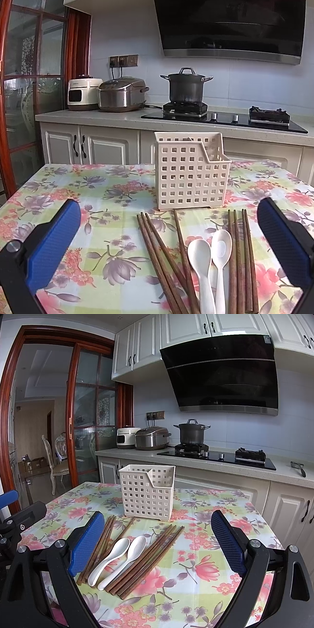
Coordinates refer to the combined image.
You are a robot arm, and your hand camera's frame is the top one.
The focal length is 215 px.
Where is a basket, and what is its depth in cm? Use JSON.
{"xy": [191, 171], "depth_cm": 40.5}
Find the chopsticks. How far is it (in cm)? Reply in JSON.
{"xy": [171, 262], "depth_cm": 27.8}
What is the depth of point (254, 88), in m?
1.315
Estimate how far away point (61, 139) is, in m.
1.198
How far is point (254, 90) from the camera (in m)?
1.318
